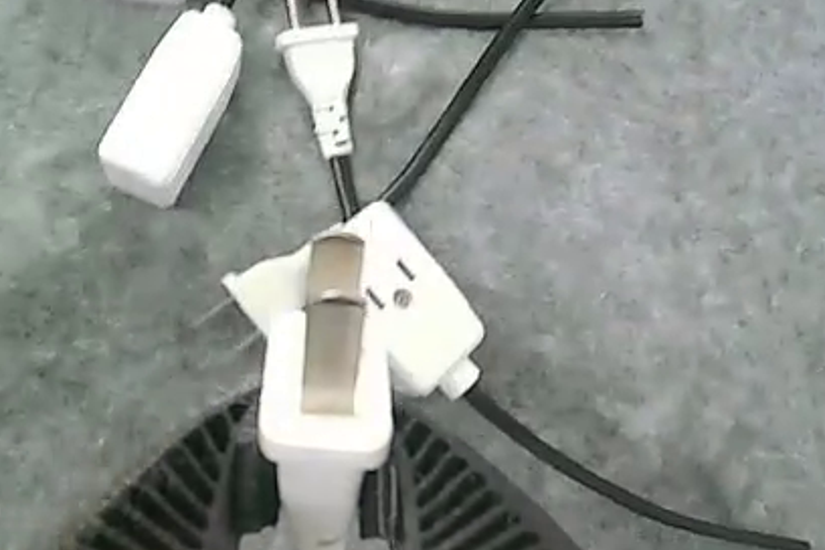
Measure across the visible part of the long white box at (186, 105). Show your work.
Actual size ≈ 2.3 cm
Edge pixels: (138, 79), (216, 122)
Apparent size = √((216 - 138)² + (122 - 79)²) = 89 px
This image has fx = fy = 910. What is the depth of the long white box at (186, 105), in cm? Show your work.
Depth = focal length × actual size / apparent size = 910 × 2.3 / 89 = 23.5 cm
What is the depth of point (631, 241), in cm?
28.9
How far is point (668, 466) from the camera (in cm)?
28.1
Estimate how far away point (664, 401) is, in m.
0.28
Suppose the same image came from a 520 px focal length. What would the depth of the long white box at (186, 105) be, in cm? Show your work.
Depth = focal length × actual size / apparent size = 520 × 2.3 / 89 = 13.4 cm
